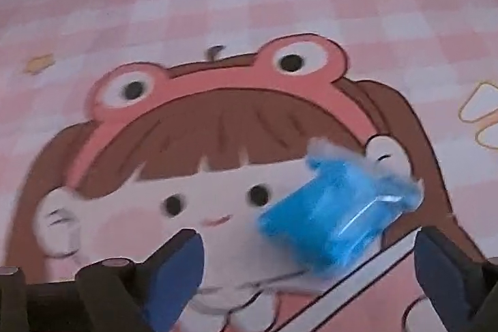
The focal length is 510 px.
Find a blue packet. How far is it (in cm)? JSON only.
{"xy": [335, 215], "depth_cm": 17.5}
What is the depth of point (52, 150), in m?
0.23
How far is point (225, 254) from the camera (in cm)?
19.0
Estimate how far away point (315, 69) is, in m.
0.27
